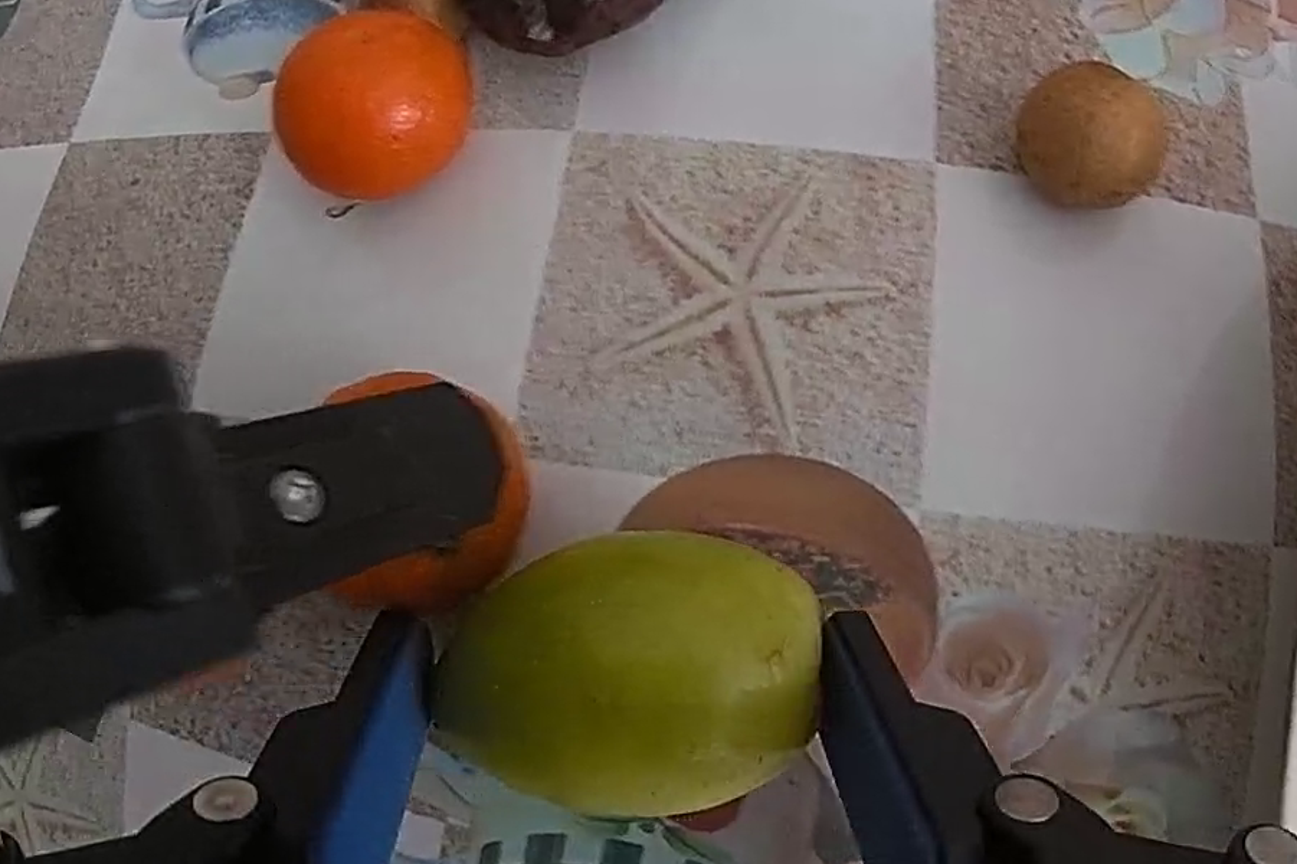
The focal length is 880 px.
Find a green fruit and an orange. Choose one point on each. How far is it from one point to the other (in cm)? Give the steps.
Green fruit: at (638, 673), depth ≈ 10.1 cm
Orange: at (374, 94), depth ≈ 13.3 cm
Difference across the image ≈ 9.2 cm
Depth difference = 13.3 - 10.1 = 3.2 cm
Straight-line distance = sqrt(difference across the image^2 + depth difference^2) = sqrt(9.2^2 + 3.2^2) = 9.7 cm
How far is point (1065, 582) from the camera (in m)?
0.122
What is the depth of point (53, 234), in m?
0.173
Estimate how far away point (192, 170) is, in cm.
17.0
